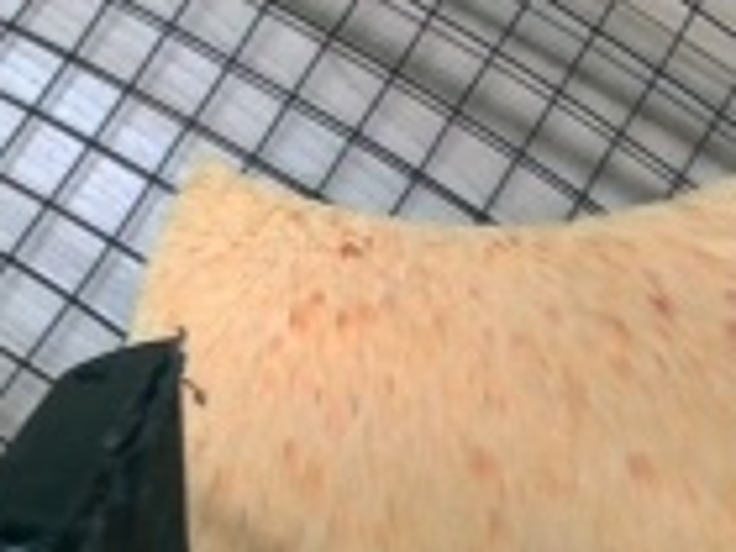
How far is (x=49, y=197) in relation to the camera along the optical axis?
203 millimetres

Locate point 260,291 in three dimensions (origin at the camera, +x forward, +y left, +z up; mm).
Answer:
(170, 16, -3)

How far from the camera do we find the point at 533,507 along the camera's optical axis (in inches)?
6.25

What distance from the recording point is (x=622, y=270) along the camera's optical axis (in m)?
0.166

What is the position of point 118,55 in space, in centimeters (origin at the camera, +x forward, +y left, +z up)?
(20.9, 4.5, 3.9)

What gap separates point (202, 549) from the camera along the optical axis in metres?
0.162

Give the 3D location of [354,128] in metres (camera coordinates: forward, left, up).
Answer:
(0.204, 0.002, 0.026)

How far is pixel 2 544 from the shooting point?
68 millimetres

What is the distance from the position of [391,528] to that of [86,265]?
2.98 inches

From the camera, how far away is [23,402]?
0.636 feet

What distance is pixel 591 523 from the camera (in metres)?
0.158

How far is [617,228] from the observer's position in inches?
6.65

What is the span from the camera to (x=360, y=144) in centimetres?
20.3

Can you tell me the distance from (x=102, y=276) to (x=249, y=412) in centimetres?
4.9

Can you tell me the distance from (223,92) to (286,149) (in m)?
0.016

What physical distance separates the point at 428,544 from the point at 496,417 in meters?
0.020

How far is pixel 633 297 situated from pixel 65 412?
0.329 feet
